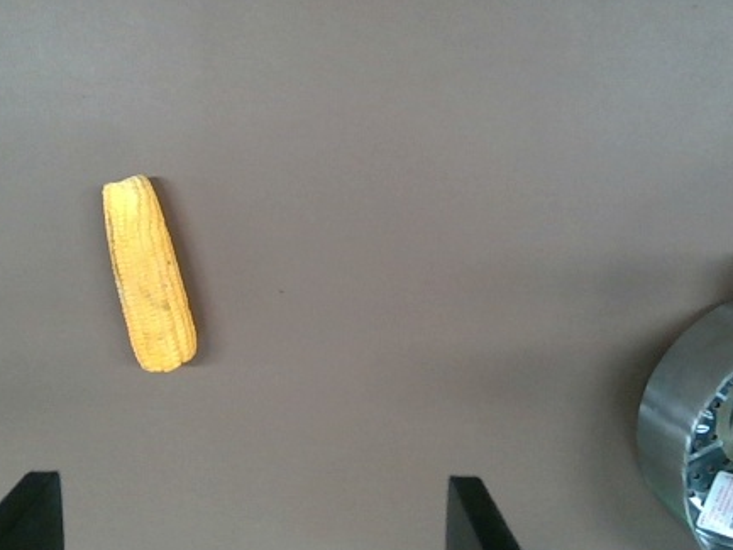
What's the camera's distance to the spot at pixel [639, 38], in centimetres? Round it. Return JSON. -> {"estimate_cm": 51}
Depth estimate for the spot at pixel [435, 222], please. Answer in centimetres. Round it. Return JSON. -> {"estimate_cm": 53}
Along the viewing direction, how far away is the spot at pixel [158, 361], in centimetres? Round it. Return JSON. -> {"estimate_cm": 50}
Depth to the spot at pixel [508, 176], please. Answer in centimetres. Round it. Return JSON. -> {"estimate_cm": 53}
